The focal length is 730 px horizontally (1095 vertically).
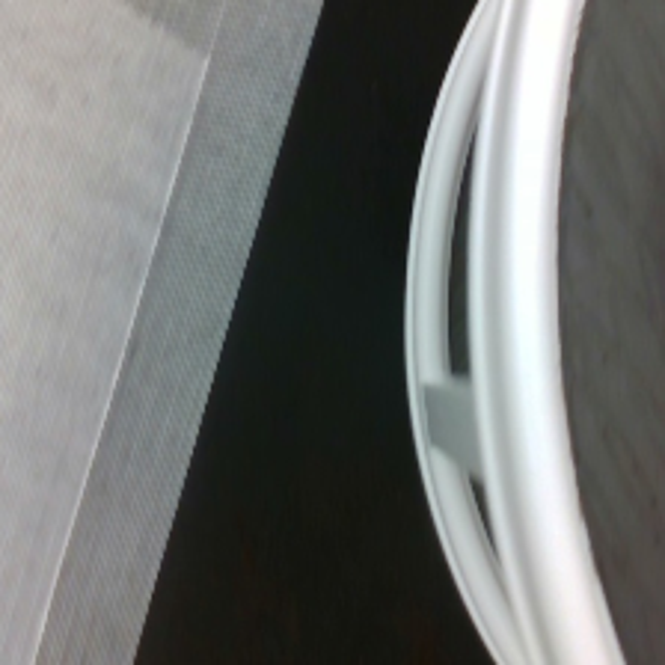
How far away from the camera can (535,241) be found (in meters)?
0.18

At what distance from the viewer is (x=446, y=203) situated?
32.8 cm

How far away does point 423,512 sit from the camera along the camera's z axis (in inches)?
13.64

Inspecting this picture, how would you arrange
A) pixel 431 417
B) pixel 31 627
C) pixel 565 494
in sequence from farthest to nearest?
pixel 31 627
pixel 431 417
pixel 565 494

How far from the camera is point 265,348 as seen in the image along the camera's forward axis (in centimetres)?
34.8

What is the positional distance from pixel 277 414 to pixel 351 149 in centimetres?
9.3

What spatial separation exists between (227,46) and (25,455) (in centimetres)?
16.0

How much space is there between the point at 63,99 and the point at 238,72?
0.272 ft

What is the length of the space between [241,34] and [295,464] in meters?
0.14

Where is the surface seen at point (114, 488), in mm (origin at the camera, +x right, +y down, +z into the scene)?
(-107, 48, 343)

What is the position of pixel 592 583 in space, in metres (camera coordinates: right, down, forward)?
(0.059, 0.040, 0.175)

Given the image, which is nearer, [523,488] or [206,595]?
[523,488]

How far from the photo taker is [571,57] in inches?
7.23

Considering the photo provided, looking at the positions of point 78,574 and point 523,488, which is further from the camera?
point 78,574

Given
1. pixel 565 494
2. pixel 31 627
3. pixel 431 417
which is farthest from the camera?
pixel 31 627

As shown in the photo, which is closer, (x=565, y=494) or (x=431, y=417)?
(x=565, y=494)

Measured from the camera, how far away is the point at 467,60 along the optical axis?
0.33 meters

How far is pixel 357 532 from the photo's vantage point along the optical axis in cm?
34.5

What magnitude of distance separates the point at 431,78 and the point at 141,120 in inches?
5.55

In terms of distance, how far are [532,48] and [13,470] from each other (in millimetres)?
271

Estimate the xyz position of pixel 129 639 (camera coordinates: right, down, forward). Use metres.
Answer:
(-0.099, 0.094, 0.340)

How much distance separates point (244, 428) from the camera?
13.61 inches

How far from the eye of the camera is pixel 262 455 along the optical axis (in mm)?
345
